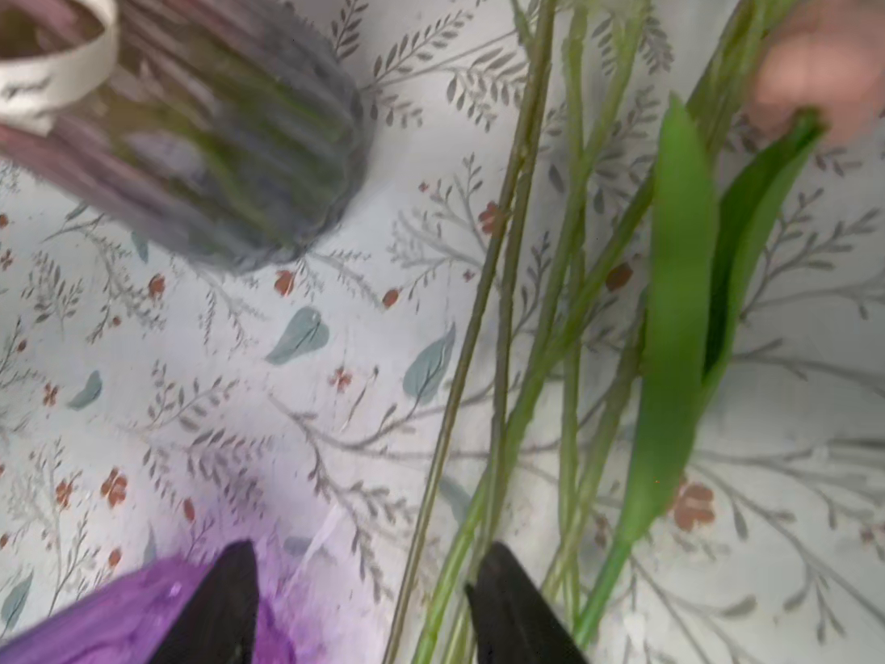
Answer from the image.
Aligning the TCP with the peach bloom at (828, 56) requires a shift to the right.
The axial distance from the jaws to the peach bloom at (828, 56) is 3.5 in.
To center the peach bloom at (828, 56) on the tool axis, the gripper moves 4.9 in to the right and 2.7 in up.
